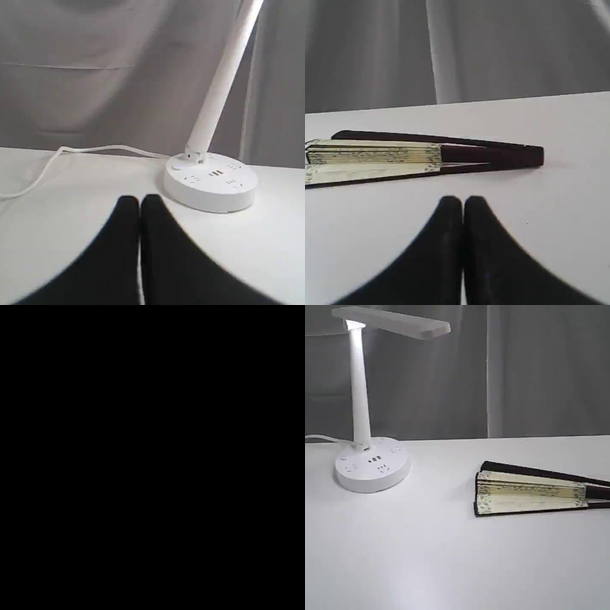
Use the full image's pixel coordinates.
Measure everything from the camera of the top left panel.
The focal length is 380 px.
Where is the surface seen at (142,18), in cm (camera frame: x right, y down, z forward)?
(-3.6, -48.5, 136.3)

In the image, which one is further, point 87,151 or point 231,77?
point 87,151

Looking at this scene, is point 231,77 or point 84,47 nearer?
point 231,77

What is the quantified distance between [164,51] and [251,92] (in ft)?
1.193

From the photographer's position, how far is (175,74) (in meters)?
1.420

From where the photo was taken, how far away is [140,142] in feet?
4.907

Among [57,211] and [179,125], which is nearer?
[57,211]

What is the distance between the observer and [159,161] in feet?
2.309

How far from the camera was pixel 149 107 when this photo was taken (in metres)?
1.458

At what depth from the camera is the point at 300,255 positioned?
1.613 feet

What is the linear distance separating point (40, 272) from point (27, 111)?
1163 millimetres

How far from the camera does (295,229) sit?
21.36 inches

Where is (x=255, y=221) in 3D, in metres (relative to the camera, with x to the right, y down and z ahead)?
(0.144, 0.096, 0.551)

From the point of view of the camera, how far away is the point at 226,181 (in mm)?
586

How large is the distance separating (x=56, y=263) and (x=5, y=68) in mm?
1177

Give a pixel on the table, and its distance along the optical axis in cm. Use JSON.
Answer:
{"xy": [95, 197], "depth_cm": 56.7}

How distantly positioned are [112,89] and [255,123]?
56.5 cm

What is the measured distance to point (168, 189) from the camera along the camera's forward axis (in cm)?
59.5
